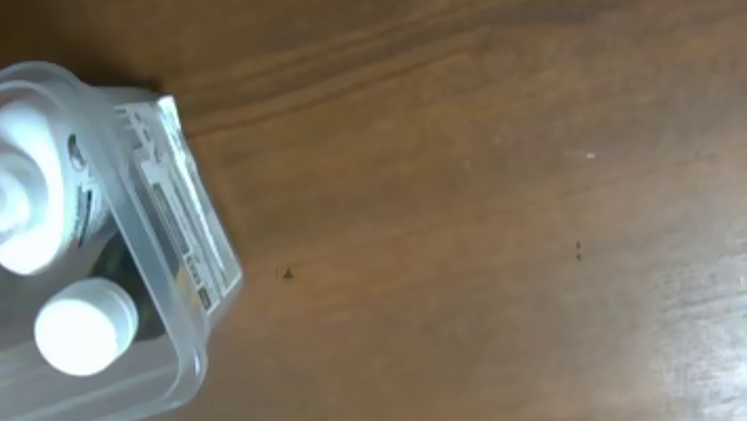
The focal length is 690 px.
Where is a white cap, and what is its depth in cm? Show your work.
Position in the image: (85, 329)
Edge pixels: (46, 359), (125, 293)
Span in pixels = √((125 - 46)² + (359 - 293)²) = 103 px
Actual span ≈ 3.5 cm
Depth = focal length × actual span / span in pixels = 690 × 3.5 / 103 = 23.4 cm
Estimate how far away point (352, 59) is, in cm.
31.3
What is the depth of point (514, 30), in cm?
30.2
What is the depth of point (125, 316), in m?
0.24
